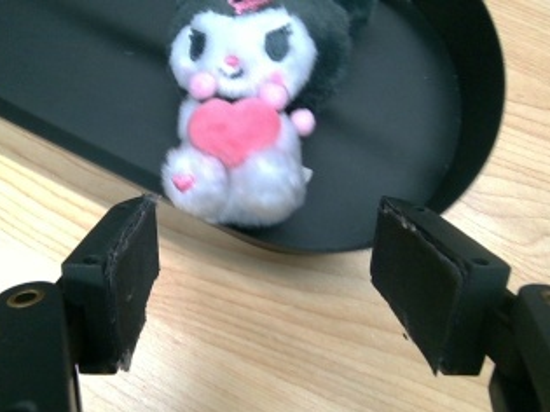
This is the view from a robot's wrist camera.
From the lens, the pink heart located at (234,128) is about 13.6 centimetres away.
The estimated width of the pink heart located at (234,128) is 3.1 centimetres.
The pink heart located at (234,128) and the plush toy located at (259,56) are 3.1 centimetres apart.
